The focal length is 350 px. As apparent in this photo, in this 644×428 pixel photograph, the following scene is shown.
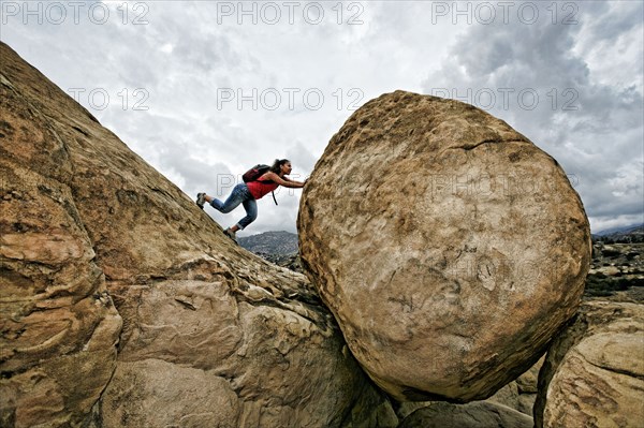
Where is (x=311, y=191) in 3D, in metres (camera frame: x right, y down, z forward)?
(-0.19, -0.42, 6.49)

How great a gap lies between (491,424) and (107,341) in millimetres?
7086

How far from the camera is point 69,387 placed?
13.6 feet

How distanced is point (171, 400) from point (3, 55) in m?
6.57

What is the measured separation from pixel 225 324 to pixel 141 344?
3.64 ft

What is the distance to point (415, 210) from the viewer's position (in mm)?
4996

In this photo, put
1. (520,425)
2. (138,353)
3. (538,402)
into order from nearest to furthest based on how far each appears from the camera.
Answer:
1. (138,353)
2. (538,402)
3. (520,425)

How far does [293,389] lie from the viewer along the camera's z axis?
18.8 feet

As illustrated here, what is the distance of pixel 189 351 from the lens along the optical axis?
488 centimetres

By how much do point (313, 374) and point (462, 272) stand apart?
3.11m

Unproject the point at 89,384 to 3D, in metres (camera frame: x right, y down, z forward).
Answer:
(-2.83, 2.08, 4.30)

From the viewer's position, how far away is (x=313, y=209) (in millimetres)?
6262

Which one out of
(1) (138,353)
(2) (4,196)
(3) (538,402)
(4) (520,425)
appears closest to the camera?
(2) (4,196)

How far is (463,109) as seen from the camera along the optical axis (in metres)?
5.60

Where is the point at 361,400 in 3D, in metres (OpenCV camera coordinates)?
(0.79, 3.78, 7.14)

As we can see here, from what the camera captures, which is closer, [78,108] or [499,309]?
[499,309]

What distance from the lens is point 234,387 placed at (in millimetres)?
5117

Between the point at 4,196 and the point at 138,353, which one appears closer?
the point at 4,196

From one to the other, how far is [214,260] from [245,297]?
2.53 ft

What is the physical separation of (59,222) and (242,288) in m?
2.60

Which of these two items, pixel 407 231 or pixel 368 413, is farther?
pixel 368 413

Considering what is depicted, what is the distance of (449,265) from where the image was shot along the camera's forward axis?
4.69m

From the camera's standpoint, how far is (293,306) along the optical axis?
6.32 metres
